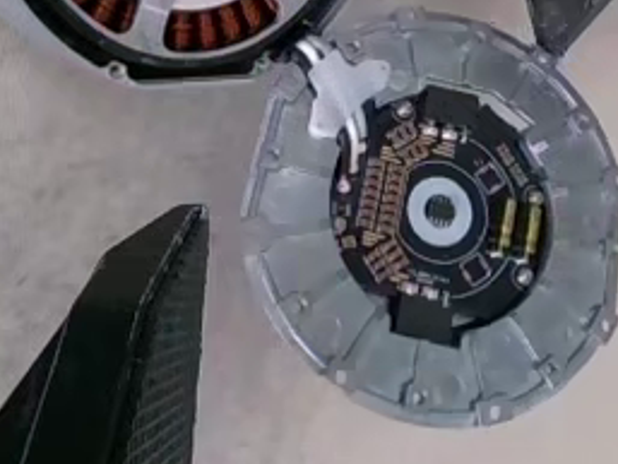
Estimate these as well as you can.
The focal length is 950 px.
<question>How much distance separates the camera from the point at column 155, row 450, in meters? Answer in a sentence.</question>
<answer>The point at column 155, row 450 appears at a camera distance of 0.083 meters.</answer>
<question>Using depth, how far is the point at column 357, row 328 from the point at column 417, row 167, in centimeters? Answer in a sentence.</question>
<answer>Taking depth into account, the point at column 357, row 328 and the point at column 417, row 167 are 3.0 centimeters apart.</answer>
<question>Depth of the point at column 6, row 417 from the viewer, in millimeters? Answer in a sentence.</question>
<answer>The camera sees the point at column 6, row 417 at a depth of 76 millimeters.</answer>
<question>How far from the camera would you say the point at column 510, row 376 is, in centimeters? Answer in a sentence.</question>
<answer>The point at column 510, row 376 appears at a camera distance of 16.2 centimeters.</answer>
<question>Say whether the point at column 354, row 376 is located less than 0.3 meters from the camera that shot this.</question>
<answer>yes</answer>
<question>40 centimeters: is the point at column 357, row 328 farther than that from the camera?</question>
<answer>no</answer>
